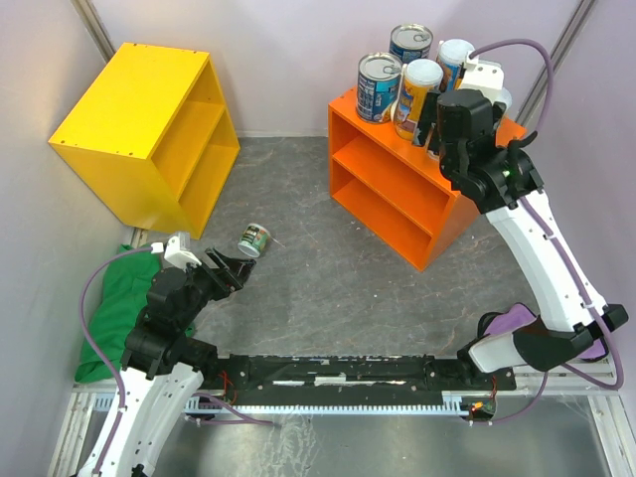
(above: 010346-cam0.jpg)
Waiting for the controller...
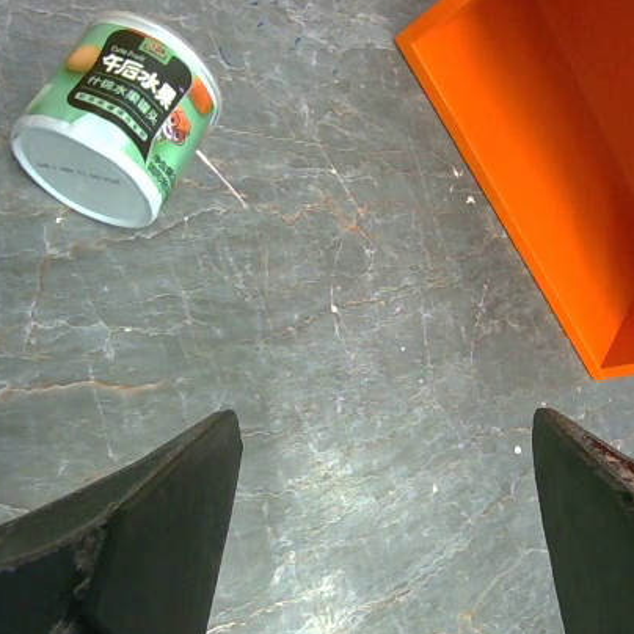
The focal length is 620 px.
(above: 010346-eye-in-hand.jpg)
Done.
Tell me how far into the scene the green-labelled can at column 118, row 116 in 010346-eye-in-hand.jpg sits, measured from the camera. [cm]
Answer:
Somewhere near 24.4 cm.
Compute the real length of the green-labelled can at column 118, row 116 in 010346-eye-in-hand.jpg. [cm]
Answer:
Around 9.2 cm long.
